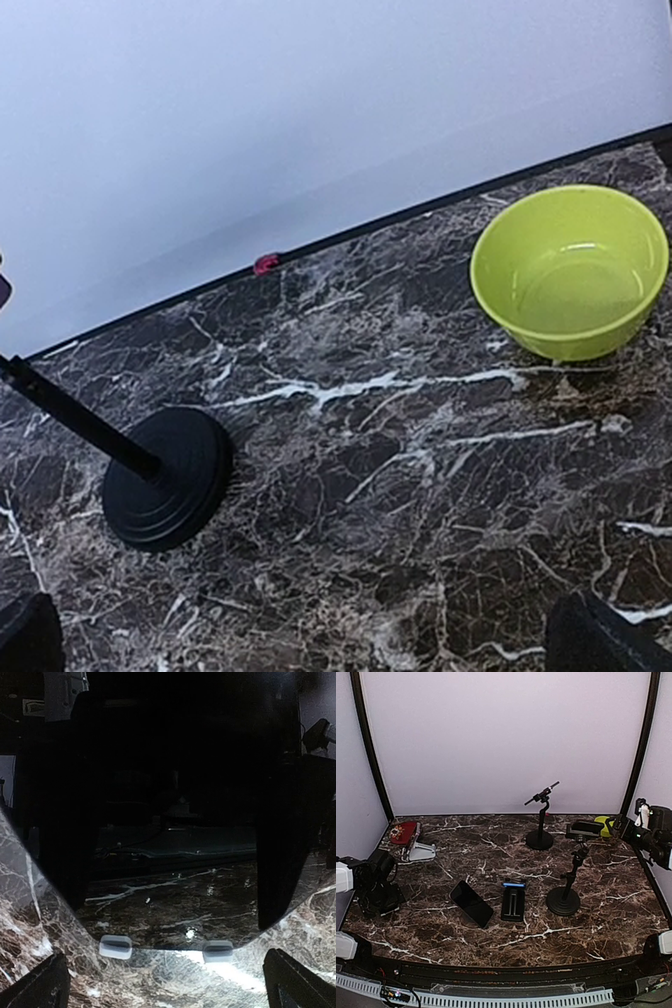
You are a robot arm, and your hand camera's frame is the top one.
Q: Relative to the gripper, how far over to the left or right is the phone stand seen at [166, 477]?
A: left: 9.6 cm
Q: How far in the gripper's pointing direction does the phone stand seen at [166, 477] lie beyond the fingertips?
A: about 25.0 cm
